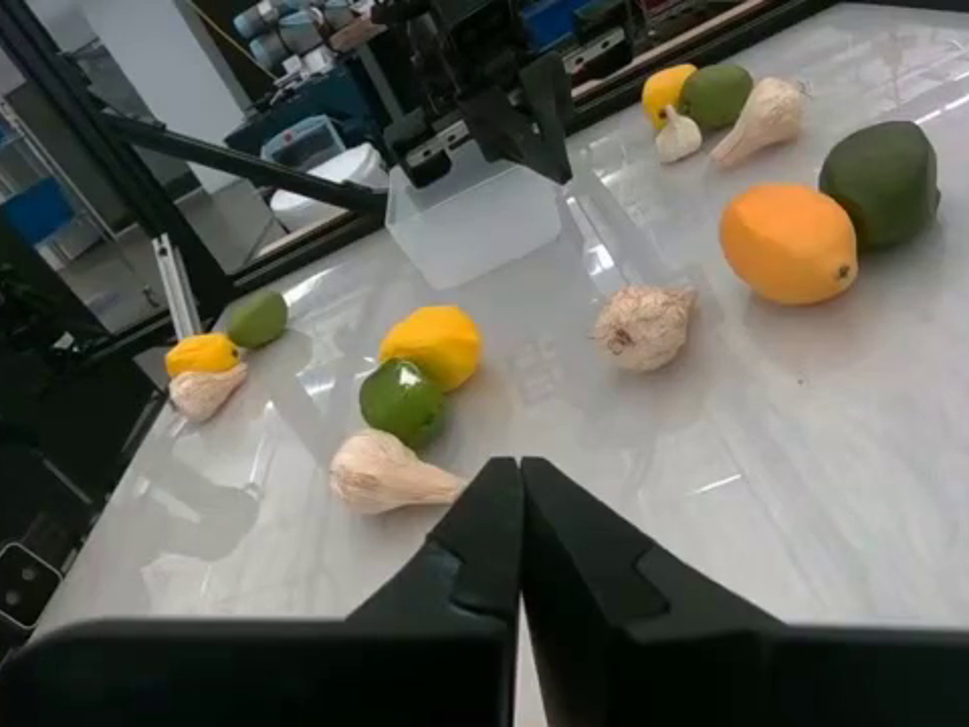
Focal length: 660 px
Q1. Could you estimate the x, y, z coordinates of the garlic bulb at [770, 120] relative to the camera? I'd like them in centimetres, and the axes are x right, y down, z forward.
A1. 20.4, -16.4, 43.4

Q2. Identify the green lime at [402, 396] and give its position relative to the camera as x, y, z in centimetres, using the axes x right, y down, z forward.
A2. -3.2, 1.5, 34.5

